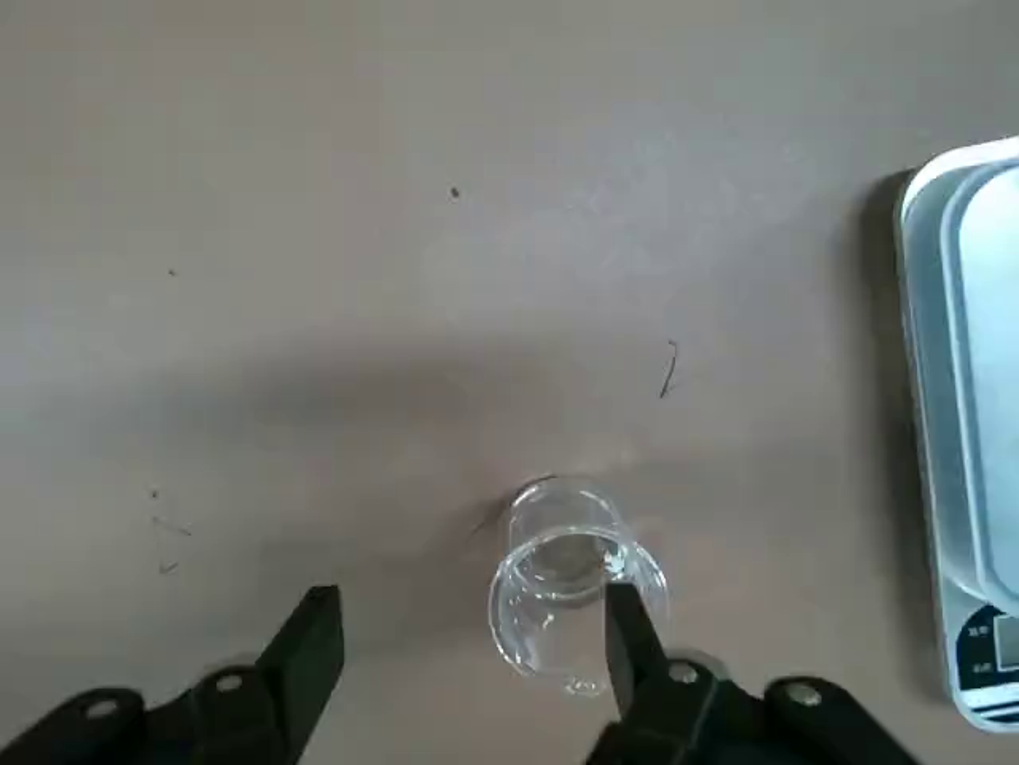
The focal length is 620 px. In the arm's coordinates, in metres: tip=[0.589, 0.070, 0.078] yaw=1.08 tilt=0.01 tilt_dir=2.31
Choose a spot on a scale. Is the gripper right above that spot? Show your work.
Scale: at (957, 215)
Going straight down, the gripper lands at: (488, 513)
Offset right in the picture ≈ 0.142 m
Offset up in the picture ≈ 0.100 m
Picture right, in the arm's axes = (cos(yaw), sin(yaw)) = (cos(1.08), sin(1.08)) = (0.471, 0.882)
Picture up, in the arm's axes = (-sin(yaw), cos(yaw)) = (-0.882, 0.471)
Move = offset right · picture right + offset up · picture up = 0.142 · (0.471, 0.882) + 0.100 · (-0.882, 0.471) = (-0.021, 0.172) m
Target = tip + move = (0.589, 0.070) + (-0.021, 0.172) = (0.568, 0.242) m
Length of the move = √((-0.021)² + 0.172²) = 0.173 m
Lined up (within 0.02 m)? 0.173 ≥ 0.02, so no
